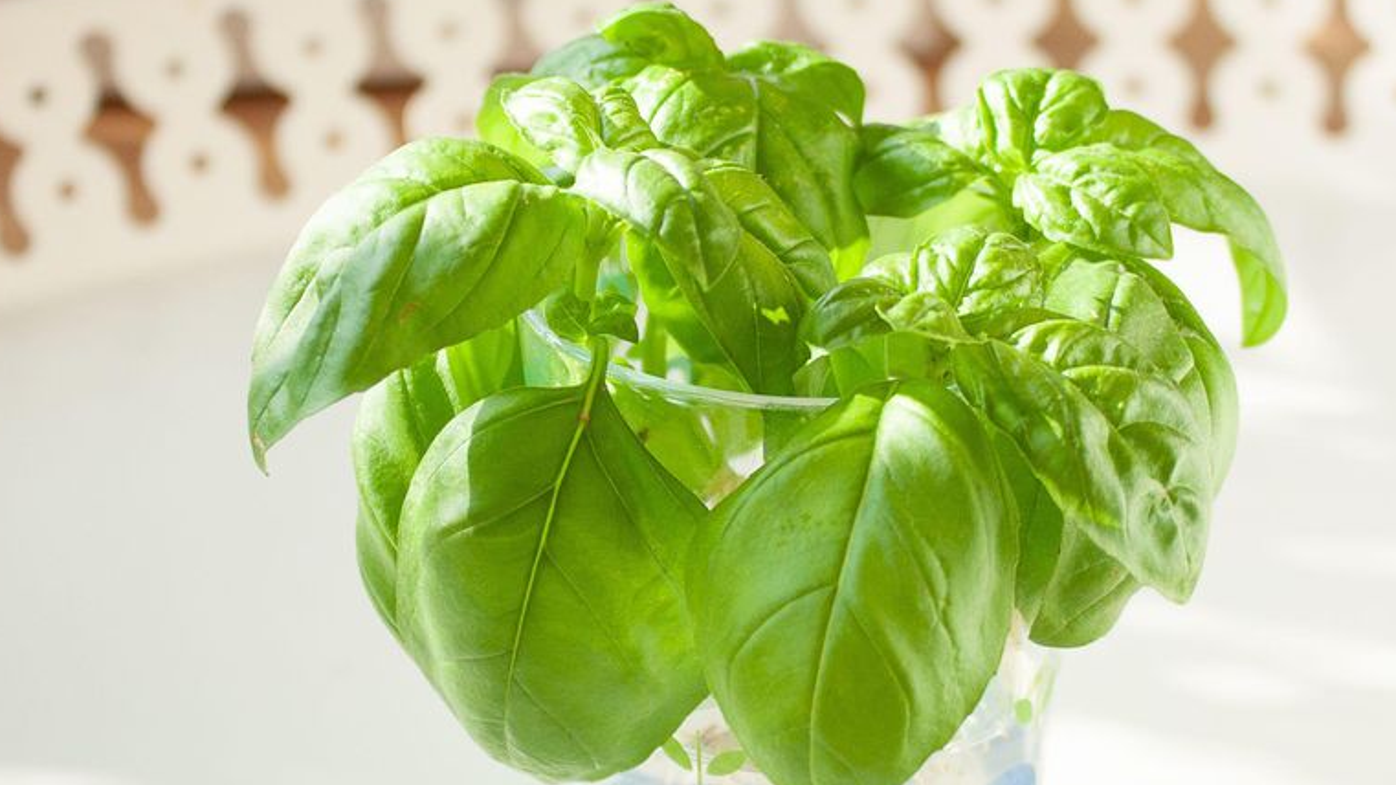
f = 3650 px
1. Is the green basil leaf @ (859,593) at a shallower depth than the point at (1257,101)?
Yes.
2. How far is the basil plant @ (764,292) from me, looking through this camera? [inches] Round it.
Close to 22 in.
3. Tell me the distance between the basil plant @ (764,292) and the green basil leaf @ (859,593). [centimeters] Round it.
approx 5 cm
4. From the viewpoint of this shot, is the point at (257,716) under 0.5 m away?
No.
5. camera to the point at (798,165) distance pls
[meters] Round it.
The depth is 0.61 m.
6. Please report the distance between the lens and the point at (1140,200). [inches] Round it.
It's roughly 23 in from the lens.
